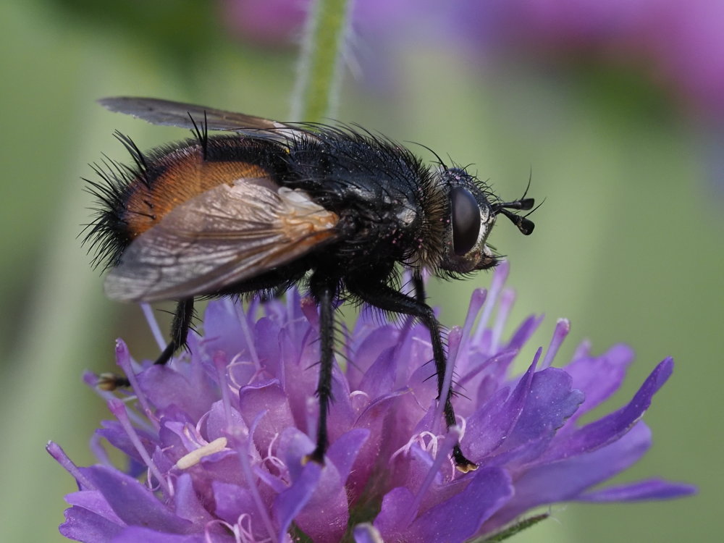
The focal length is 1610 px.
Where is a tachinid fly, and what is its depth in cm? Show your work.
Location: (289, 224)
Opposite edges: (90, 188), (528, 232)
Size in pixels = √((528 − 90)² + (232 − 188)²) = 440 px
True size ≈ 1.3 cm
Depth = focal length × true size ÷ size in pixels = 1610 × 1.3 ÷ 440 = 4.8 cm
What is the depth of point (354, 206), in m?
0.049
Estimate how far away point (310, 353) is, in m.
0.051
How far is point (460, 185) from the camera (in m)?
0.052
